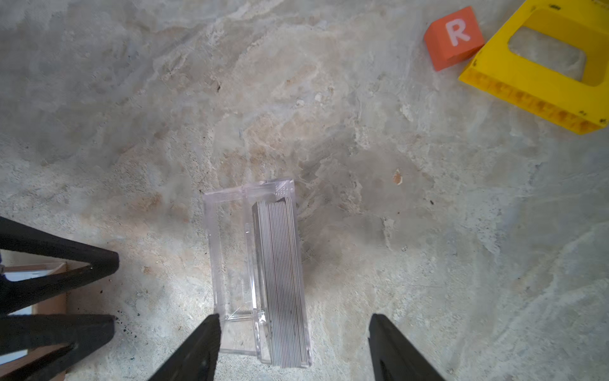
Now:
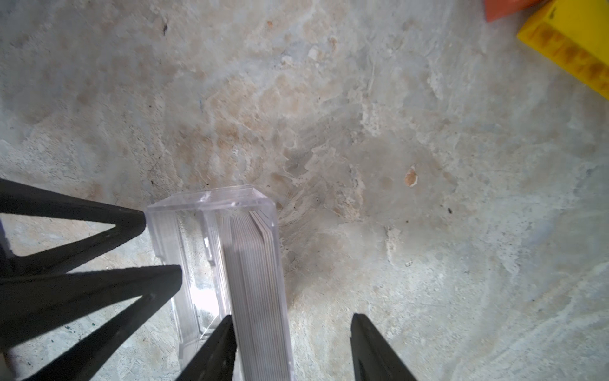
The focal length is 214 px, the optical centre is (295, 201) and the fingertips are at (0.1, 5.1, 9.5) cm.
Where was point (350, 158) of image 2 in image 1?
[349, 166]
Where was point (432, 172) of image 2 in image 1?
[413, 173]
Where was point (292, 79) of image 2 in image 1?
[304, 114]
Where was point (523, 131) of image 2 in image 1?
[477, 140]
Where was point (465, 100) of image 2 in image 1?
[429, 121]
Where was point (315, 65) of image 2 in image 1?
[320, 104]
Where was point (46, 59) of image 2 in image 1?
[138, 111]
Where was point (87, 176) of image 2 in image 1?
[152, 189]
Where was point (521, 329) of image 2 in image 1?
[515, 308]
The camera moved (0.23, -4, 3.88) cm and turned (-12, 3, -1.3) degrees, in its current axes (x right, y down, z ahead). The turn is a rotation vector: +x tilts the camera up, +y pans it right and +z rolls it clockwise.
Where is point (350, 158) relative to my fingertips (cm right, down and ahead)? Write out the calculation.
Match in image 1: (349, 166)
Lens distortion: small
With the camera's turn undone = (349, 166) rotated by (12, -3, 1.3) degrees = (341, 120)
Shift in y = 120 - 158 = -38 px
Pixels from centre = 120 - 201 = -81 px
Depth = (focal length · move down - pixels from centre · move ahead) / shift = (214 · (-4) - (-81) · 3.88) / (-38) = (-856 - (-314.28)) / (-38) = -541.72 / (-38) = 14.3 cm
Right of the camera ≈ 3.7 cm
Down from the camera ≈ -2.7 cm
Offset = (right, down, depth) - fingertips = (3.7, -2.7, 14.3) - (0.1, 5.1, 9.5) = (3.6, -7.8, 4.8) cm
Is that point where the fingertips would close? no
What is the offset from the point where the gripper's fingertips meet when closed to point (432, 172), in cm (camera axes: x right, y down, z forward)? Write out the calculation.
Match in image 1: (413, 173)
Lens distortion: small
With the camera's turn undone = (413, 173) rotated by (12, -3, 1.3) degrees = (405, 130)
Shift in y = 130 - 172 = -42 px
Pixels from centre = 130 - 201 = -71 px
Depth = (focal length · move down - pixels from centre · move ahead) / shift = (214 · (-4) - (-71) · 3.88) / (-42) = (-856 - (-275.48)) / (-42) = -580.52 / (-42) = 13.8 cm
Right of the camera = (x - centre x) · depth / focal length = (432 - 295) · 13.8 / 214 = 8.8 cm
Down from the camera = (y - centre y) · depth / focal length = (172 - 201) · 13.8 / 214 = -1.9 cm
Offset = (right, down, depth) - fingertips = (8.8, -1.9, 13.8) - (0.1, 5.1, 9.5) = (8.7, -7.0, 4.3) cm
Is that point where the fingertips would close? no
